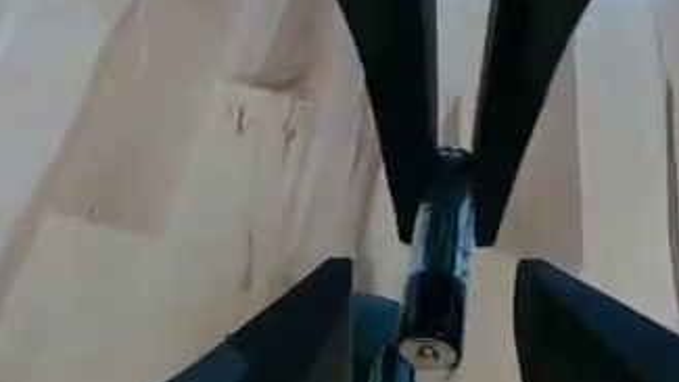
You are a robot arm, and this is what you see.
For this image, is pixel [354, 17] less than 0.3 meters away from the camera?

yep

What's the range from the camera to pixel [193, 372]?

approx. 0.071 meters

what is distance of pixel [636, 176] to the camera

approx. 0.320 meters

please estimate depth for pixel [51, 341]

approx. 0.237 meters

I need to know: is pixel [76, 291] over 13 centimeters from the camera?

yep

